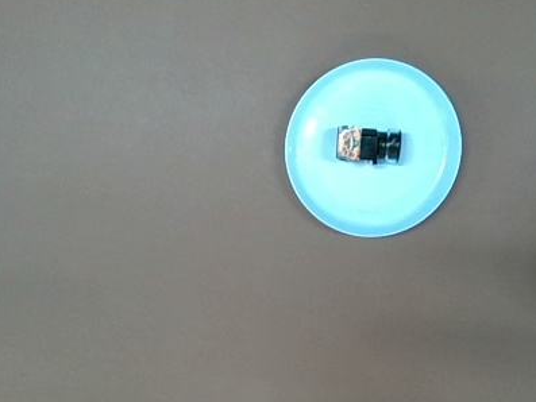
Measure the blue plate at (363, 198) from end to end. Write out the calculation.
Actual size ≈ 18.5 cm
Endpoints: (373, 58), (373, 236)
Apparent size = 236 − 58 = 178 px
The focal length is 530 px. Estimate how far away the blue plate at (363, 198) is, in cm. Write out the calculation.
Depth = focal length × actual size / apparent size = 530 × 18.5 / 178 = 55.1 cm
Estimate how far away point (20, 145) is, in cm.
60.6
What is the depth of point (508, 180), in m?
0.563
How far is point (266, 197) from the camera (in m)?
0.591
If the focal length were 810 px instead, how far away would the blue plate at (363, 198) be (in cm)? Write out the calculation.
Depth = focal length × actual size / apparent size = 810 × 18.5 / 178 = 84.2 cm
